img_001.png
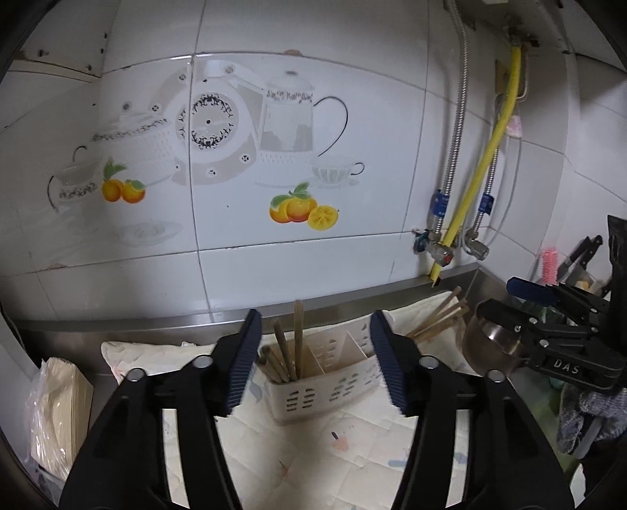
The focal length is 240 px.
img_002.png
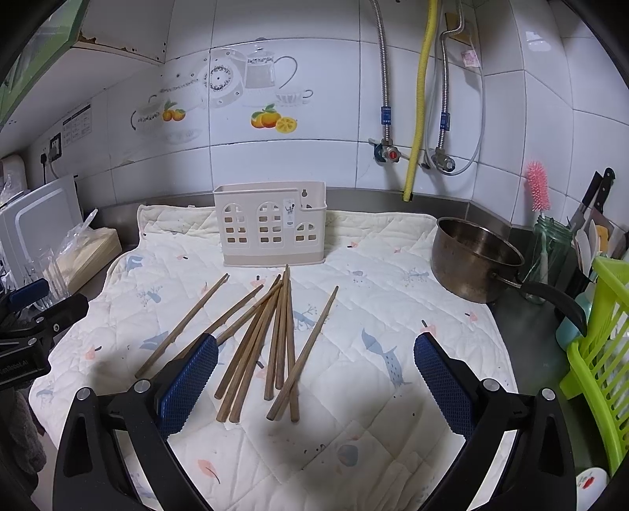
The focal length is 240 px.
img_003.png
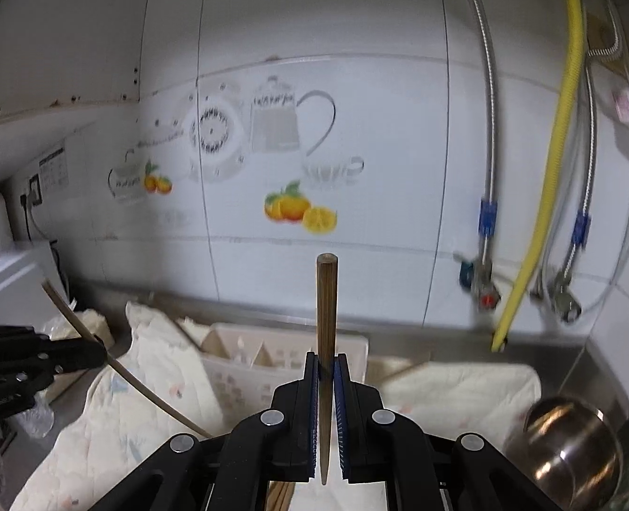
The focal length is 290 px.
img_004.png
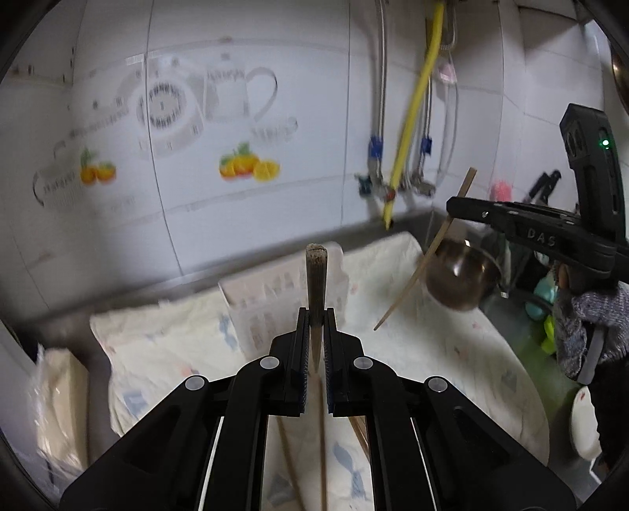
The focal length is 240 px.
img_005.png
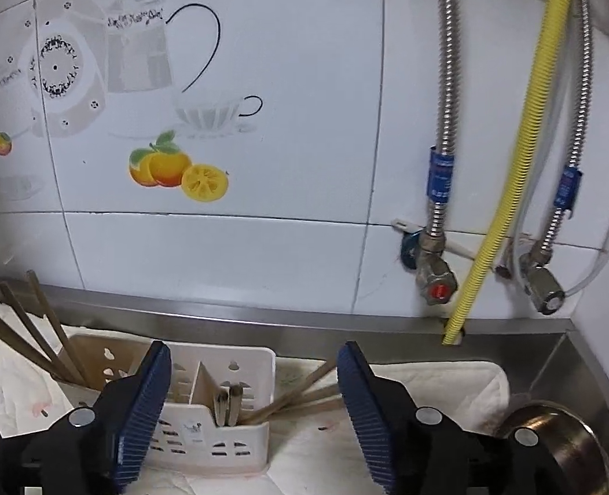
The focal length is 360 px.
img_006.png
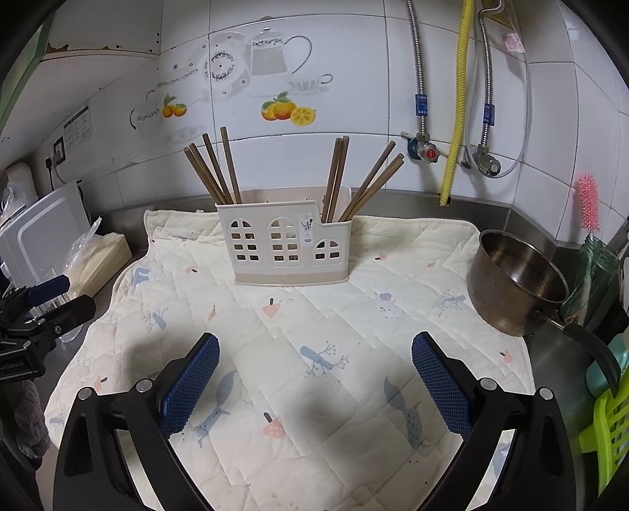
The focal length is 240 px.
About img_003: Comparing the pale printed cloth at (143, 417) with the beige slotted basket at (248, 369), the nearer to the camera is the beige slotted basket.
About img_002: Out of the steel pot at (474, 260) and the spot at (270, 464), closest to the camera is the spot at (270, 464).
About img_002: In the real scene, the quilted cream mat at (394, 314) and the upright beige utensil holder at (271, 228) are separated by 240 mm, point to point.
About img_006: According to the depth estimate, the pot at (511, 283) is 232 mm from the camera.
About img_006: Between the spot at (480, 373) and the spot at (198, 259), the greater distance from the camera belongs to the spot at (198, 259).
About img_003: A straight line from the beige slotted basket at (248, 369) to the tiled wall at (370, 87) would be 349 mm long.
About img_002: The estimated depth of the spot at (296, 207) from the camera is 390 mm.
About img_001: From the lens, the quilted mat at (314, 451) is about 261 mm away.
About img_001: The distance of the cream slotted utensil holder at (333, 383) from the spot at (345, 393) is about 59 mm.
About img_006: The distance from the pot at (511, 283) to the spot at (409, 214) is 251 mm.
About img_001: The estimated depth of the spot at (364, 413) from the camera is 323 mm.
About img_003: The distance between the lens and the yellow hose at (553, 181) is 229 mm.
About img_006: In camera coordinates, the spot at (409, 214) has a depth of 439 mm.
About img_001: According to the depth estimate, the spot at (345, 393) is 303 mm from the camera.
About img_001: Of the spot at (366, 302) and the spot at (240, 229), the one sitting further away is the spot at (366, 302).
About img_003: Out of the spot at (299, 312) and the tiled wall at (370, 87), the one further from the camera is the spot at (299, 312).
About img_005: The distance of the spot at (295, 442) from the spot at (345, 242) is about 227 mm.
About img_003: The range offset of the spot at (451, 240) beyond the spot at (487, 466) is 297 mm.
